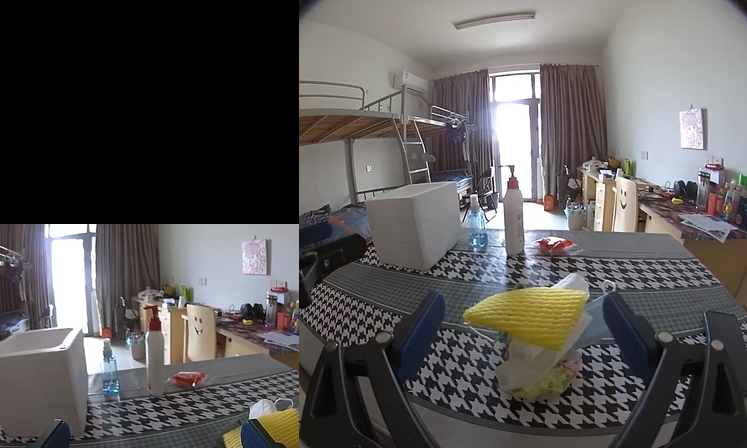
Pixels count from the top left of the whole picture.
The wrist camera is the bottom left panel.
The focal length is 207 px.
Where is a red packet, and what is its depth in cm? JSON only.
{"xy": [186, 379], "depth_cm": 48.6}
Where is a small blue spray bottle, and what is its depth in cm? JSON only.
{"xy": [109, 370], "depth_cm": 45.3}
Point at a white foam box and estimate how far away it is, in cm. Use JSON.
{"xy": [39, 379], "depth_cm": 27.4}
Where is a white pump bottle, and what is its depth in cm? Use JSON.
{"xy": [155, 359], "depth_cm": 42.5}
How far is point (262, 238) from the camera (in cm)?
124.6
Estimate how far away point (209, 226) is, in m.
1.869
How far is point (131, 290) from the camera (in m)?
3.628
